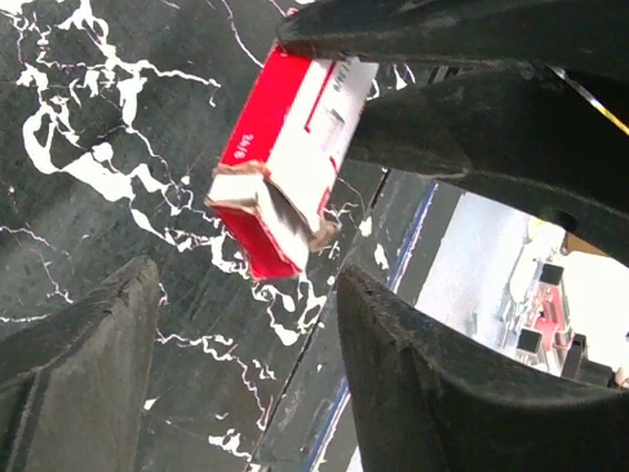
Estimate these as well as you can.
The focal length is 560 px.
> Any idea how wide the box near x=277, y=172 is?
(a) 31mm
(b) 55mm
(a)
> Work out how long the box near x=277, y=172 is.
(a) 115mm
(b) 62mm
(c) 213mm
(b)
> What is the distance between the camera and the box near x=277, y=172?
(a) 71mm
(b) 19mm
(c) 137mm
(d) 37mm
(c)
